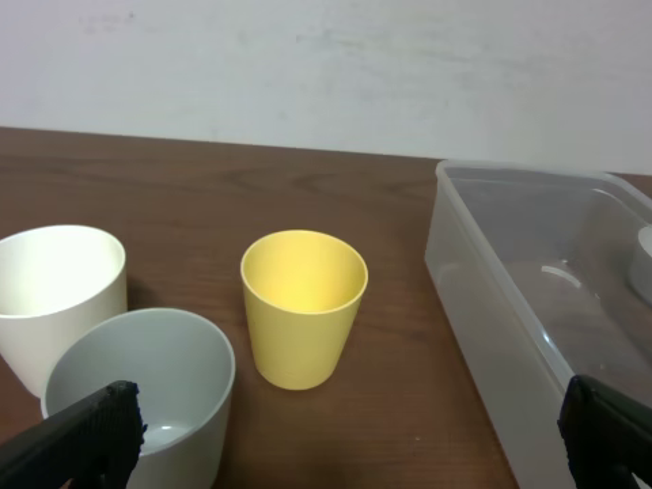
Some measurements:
From the camera's viewpoint, the closer of pixel [14, 435] and pixel [584, 428] is pixel [584, 428].
Along the camera's viewing axis, the grey cup at [151, 387] is 245 mm out.
Seen from the camera, pixel [572, 228] lies at a depth of 417 mm.
Depth comparison of pixel [188, 276] and pixel [40, 360]: the farther is pixel [188, 276].
The camera sees pixel [143, 458] at a depth of 170 mm.
From the viewpoint of this photo, pixel [469, 75] is 560 mm away.
